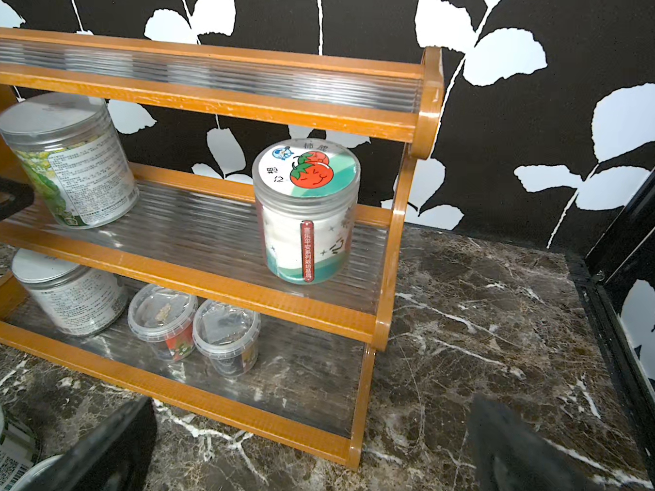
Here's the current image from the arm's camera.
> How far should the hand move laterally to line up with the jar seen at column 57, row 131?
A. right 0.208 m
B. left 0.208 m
B
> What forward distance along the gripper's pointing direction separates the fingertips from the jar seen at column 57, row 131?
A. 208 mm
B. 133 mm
A
